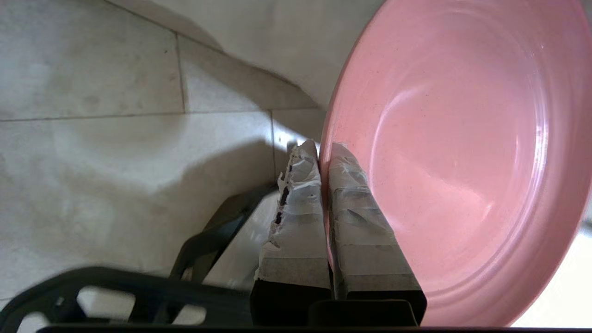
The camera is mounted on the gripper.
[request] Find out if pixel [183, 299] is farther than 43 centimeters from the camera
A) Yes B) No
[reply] B
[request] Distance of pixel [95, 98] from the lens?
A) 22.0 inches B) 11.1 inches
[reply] A
